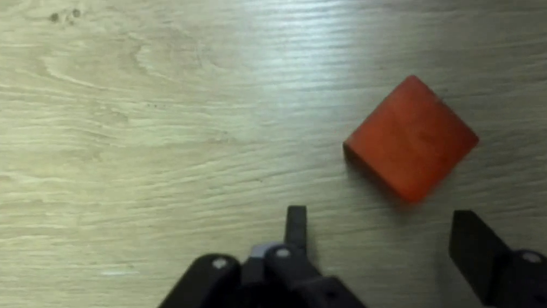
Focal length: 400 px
The true width of the orange cube is 3.9 centimetres.
The distance from the camera to the orange cube is 16.1 centimetres.
